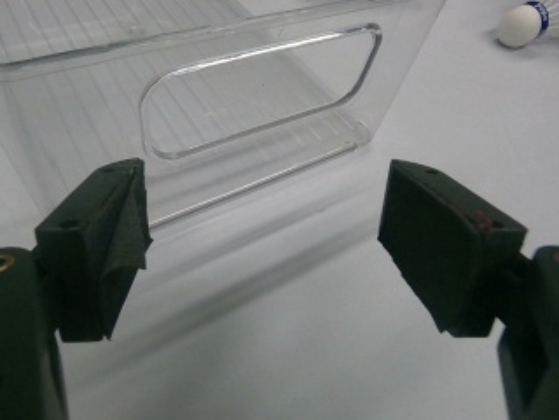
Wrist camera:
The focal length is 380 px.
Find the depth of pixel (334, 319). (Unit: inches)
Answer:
5.6 in or so.
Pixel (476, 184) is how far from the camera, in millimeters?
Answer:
About 198 mm from the camera.
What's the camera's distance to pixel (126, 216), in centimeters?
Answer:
Depth: 8.7 cm.
